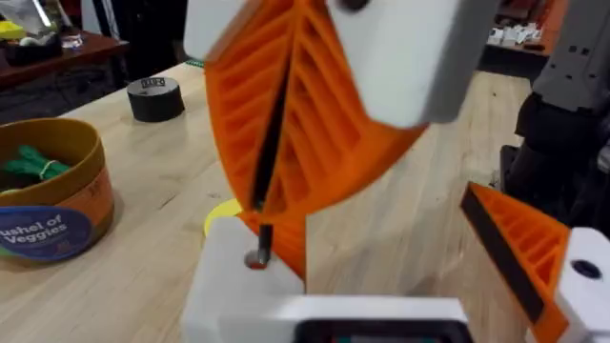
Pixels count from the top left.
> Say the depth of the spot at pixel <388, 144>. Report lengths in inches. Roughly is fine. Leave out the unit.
4
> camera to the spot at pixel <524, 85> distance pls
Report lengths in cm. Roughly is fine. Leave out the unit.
79
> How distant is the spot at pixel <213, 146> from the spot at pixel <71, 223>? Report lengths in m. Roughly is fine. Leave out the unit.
0.24
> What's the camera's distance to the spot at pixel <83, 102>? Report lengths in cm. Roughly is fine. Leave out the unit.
263
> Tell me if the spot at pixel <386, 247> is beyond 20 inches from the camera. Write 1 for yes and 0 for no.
0
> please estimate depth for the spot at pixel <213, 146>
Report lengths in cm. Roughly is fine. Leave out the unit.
54
